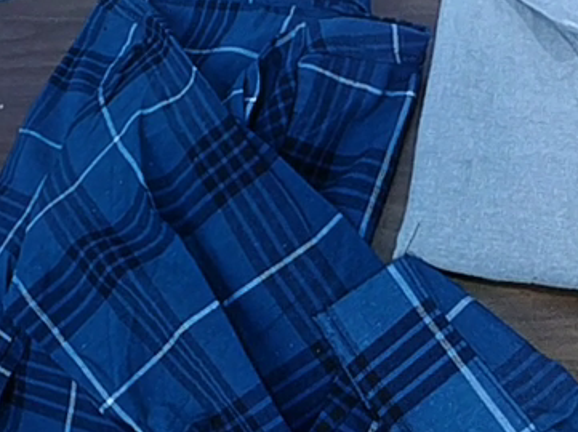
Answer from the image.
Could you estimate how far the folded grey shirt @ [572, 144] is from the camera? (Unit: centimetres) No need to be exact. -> 26 cm.
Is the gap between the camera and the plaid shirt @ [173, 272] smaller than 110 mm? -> No.
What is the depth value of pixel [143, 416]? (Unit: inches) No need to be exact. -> 11 in.
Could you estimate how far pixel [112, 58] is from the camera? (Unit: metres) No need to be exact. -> 0.37 m.
